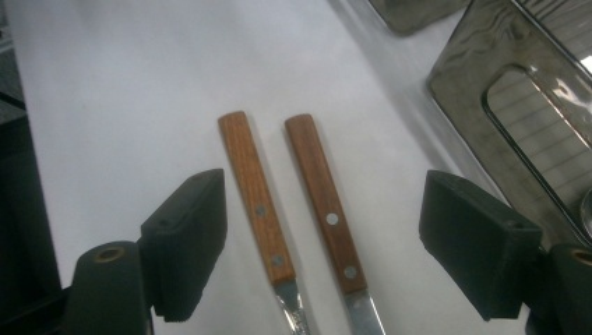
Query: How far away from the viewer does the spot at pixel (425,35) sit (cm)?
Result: 19.4 cm
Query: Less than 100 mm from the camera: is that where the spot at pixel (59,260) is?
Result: no
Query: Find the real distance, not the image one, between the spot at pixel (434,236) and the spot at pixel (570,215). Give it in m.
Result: 0.083 m
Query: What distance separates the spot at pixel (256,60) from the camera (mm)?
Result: 196 mm
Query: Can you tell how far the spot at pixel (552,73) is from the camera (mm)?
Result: 106 mm
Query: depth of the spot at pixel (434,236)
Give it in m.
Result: 0.092 m
